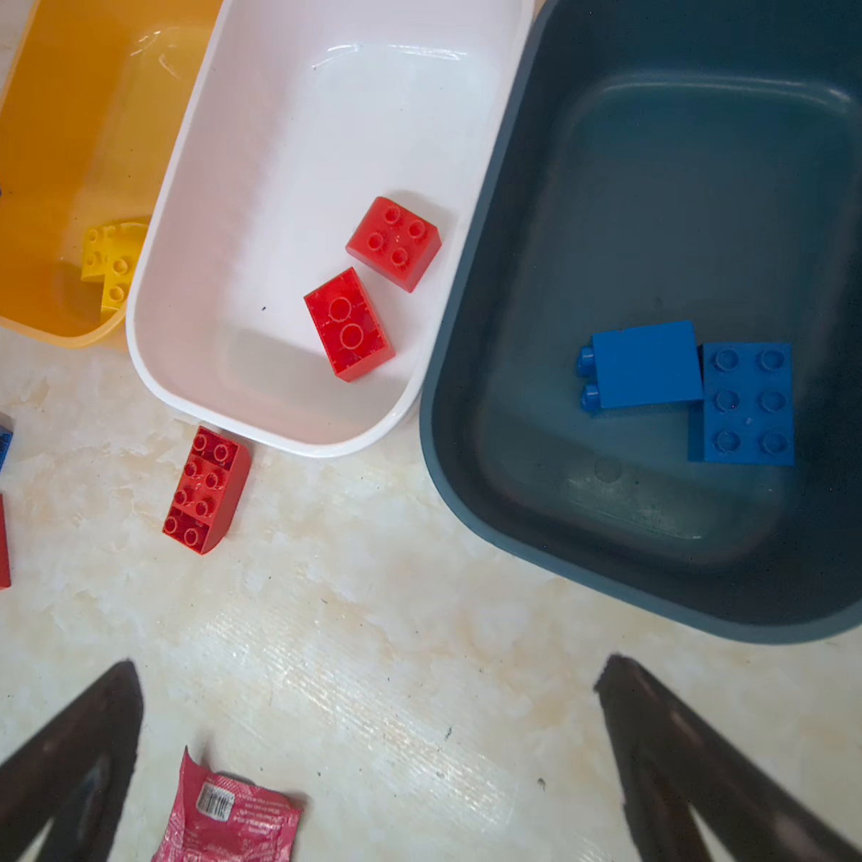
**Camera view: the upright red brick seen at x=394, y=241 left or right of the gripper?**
Right.

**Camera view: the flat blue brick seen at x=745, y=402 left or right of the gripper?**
Right.

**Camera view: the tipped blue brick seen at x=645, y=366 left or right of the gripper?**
Right.

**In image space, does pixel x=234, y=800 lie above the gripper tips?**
No.

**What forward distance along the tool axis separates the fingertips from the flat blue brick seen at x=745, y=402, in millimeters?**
117 mm.

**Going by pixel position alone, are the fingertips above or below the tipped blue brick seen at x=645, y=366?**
Below.

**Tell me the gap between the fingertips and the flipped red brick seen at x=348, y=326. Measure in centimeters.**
19.0 cm.

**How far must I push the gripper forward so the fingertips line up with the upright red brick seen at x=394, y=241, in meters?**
0.211 m.

